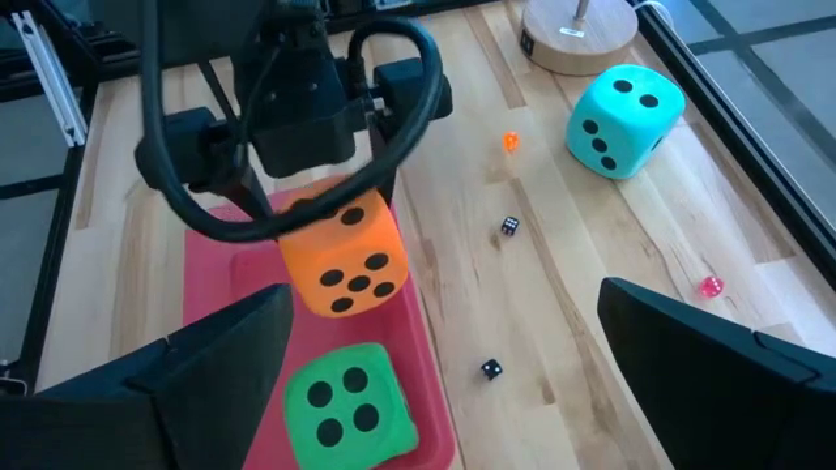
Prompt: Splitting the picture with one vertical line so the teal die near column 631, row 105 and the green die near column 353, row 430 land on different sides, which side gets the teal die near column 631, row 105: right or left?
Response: right

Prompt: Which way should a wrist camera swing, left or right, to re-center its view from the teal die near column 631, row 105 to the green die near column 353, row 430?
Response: left

